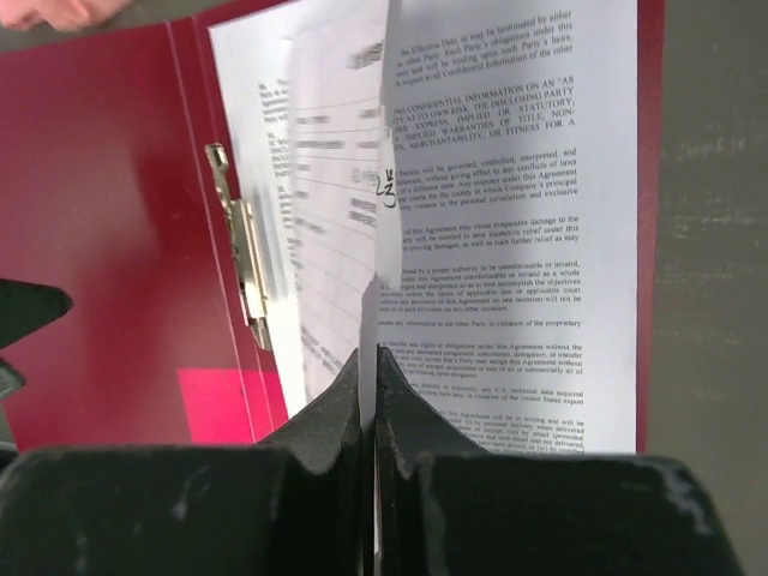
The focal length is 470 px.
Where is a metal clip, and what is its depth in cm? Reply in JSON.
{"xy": [238, 213], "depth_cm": 26.2}
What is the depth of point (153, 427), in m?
0.38
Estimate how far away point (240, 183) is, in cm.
28.2
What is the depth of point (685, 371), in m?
0.22
